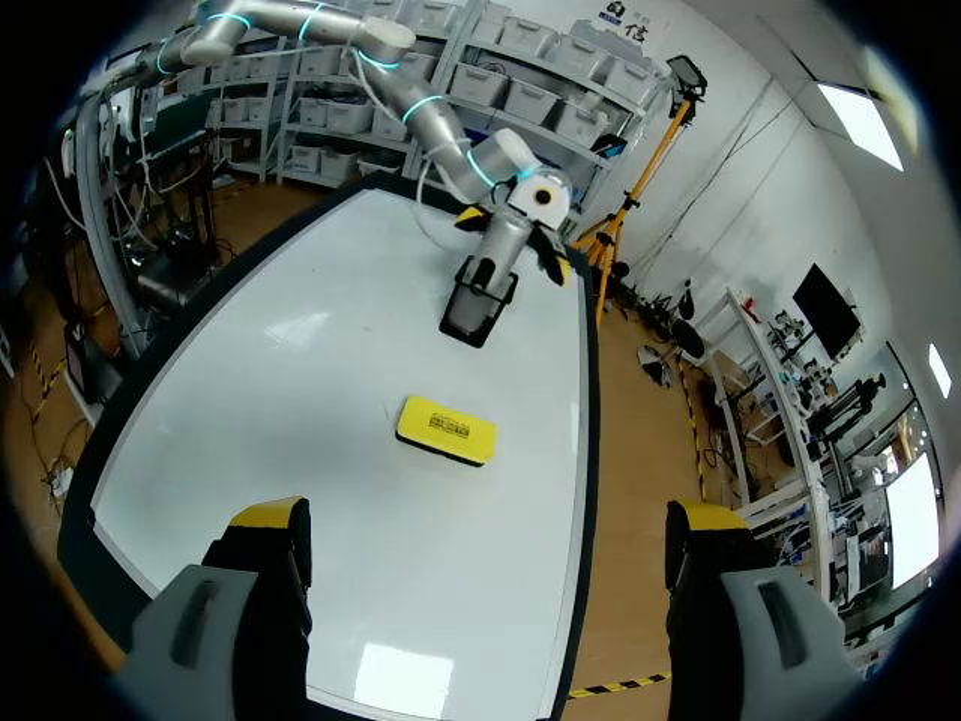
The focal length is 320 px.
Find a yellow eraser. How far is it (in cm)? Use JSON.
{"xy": [445, 431], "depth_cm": 34.0}
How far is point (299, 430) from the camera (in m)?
0.30
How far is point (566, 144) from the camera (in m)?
1.49
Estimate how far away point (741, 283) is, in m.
2.25
